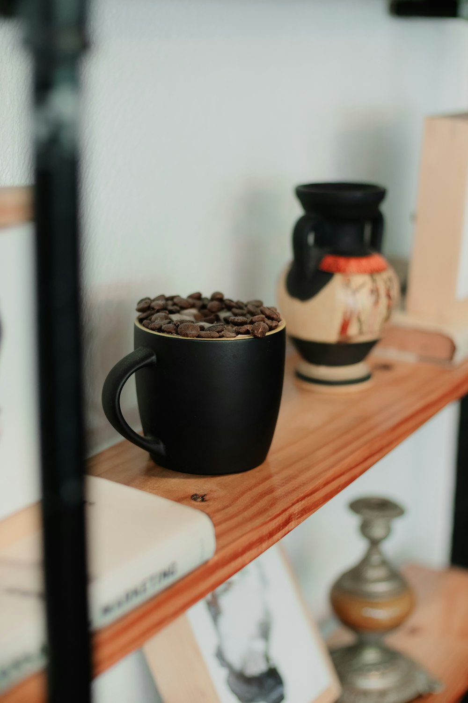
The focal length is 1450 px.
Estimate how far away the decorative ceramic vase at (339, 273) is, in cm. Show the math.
Edge pixels: (337, 182), (337, 388)
Real size ≈ 14.5 cm
Size in the image = 388 - 182 = 206 px
Distance from the camera = focal length * real size / size in the image = 1450 * 14.5 / 206 = 102.1 cm
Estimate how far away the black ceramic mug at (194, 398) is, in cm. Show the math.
Edge pixels: (102, 397), (281, 397)
Real size ≈ 10.7 cm
Size in the image = 281 - 102 = 179 px
Distance from the camera = focal length * real size / size in the image = 1450 * 10.7 / 179 = 86.7 cm
